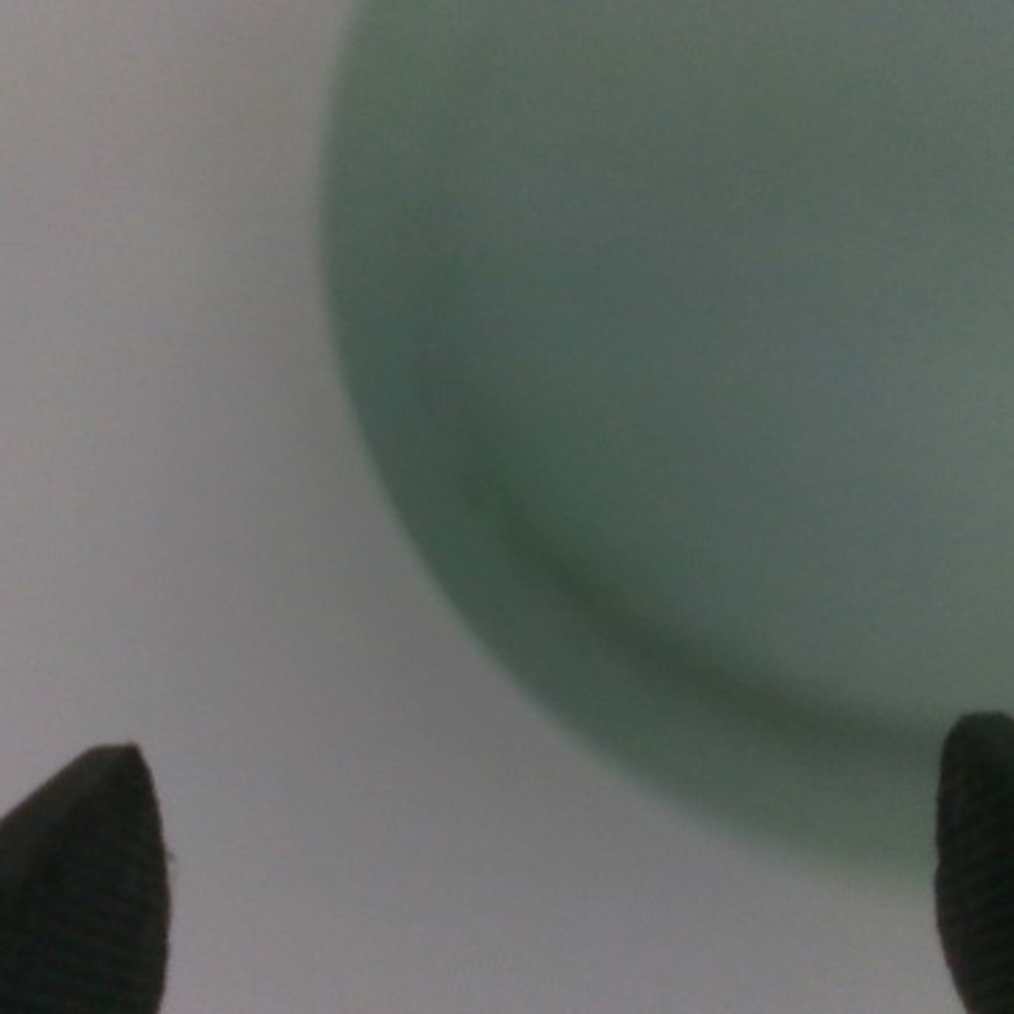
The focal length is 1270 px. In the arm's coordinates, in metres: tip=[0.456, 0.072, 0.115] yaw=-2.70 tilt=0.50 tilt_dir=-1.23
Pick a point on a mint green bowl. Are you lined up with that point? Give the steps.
Mint green bowl: at (888, 367)
Where the gripper would land: (520, 771)
Error right in the picture ≈ 0.063 m
Error up in the picture ≈ 0.064 m
Picture right, in the arm's axes = (cos(yaw), sin(yaw)) = (cos(-2.70), sin(-2.70)) = (-0.904, -0.427)
Picture up, in the arm's axes = (-sin(yaw), cos(yaw)) = (0.427, -0.904)
Move = error right × picture right + error up × picture up = 0.063 × (-0.904, -0.427) + 0.064 × (0.427, -0.904) = (-0.030, -0.085) m
Goal = tip + move = (0.456, 0.072) + (-0.030, -0.085) = (0.426, -0.013) m
Distance to move = √((-0.030)² + (-0.085)²) = 0.090 m
Lined up (within 0.02 m)? 0.090 ≥ 0.02, so no
